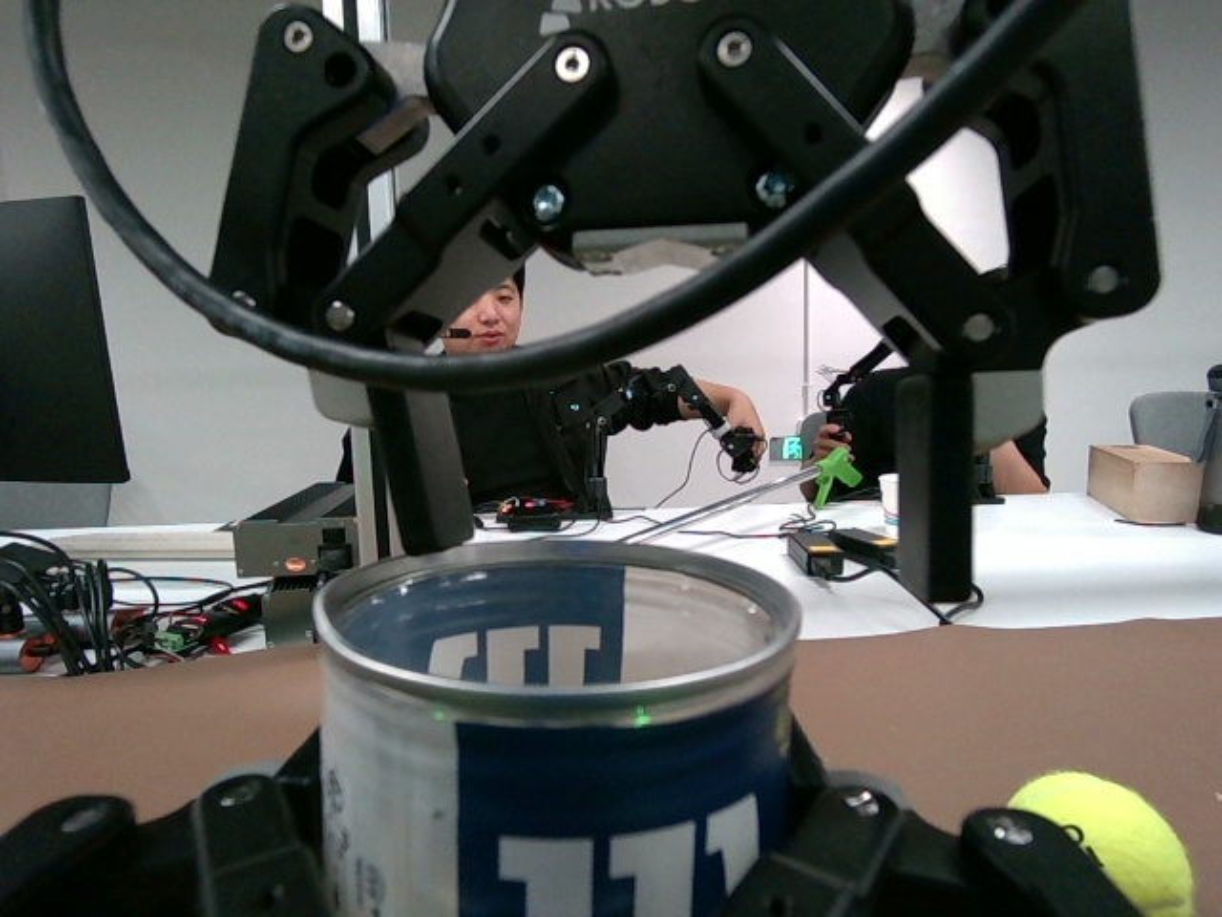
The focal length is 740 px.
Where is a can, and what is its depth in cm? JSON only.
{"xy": [558, 715], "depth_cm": 8.8}
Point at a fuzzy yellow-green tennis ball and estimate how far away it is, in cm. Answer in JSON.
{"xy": [1121, 831], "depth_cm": 29.1}
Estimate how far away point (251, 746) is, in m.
0.488
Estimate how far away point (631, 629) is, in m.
0.144
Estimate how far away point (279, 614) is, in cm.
68.0
